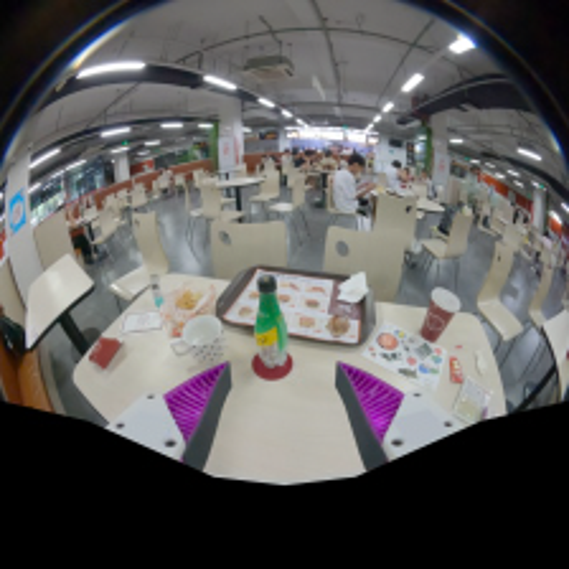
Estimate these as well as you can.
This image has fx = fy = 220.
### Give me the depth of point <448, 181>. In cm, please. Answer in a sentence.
Point <448, 181> has a depth from the camera of 455 centimeters.

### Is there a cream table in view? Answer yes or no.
yes

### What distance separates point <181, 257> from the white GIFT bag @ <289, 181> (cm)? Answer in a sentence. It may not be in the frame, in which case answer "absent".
absent

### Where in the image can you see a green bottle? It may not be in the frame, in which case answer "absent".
<267, 326>

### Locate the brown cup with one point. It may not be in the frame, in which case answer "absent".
<440, 313>

